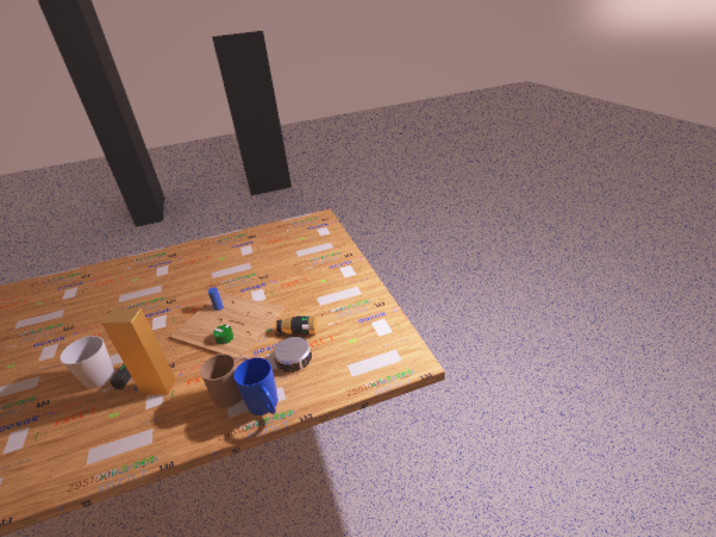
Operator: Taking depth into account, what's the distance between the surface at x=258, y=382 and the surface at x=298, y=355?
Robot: ~10 centimetres
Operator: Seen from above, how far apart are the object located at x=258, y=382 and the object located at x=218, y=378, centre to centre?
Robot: ~8 centimetres
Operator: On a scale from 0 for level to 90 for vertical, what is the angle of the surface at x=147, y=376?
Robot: ~90 deg
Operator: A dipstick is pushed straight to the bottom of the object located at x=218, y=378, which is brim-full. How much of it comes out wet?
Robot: ~9 centimetres
